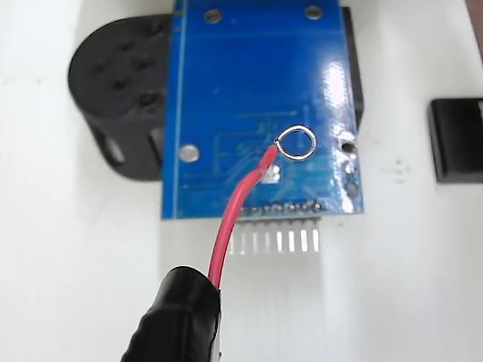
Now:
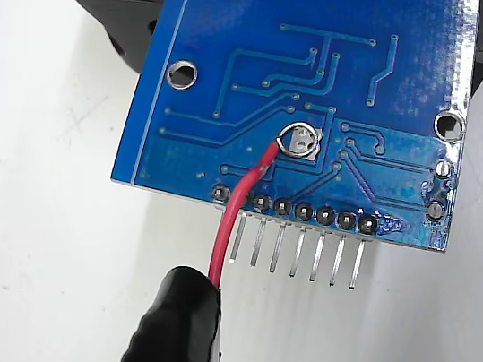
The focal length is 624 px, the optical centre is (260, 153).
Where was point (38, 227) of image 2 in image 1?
[81, 297]
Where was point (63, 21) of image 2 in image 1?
[60, 152]
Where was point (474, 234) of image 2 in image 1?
[382, 228]
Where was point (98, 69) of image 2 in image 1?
[97, 181]
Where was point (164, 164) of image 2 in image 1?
[193, 204]
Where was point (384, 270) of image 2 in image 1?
[329, 265]
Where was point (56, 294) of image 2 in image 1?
[106, 341]
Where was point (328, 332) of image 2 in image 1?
[304, 314]
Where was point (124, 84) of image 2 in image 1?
[120, 188]
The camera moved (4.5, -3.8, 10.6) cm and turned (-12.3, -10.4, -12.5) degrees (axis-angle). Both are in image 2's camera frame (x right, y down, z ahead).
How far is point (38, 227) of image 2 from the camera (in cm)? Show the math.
In image 1: (81, 297)
Lens distortion: too large to triangulate
Depth ≈ 23.7 cm
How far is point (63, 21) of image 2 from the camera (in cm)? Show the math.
In image 1: (60, 152)
Lens distortion: too large to triangulate
Depth ≈ 26.0 cm
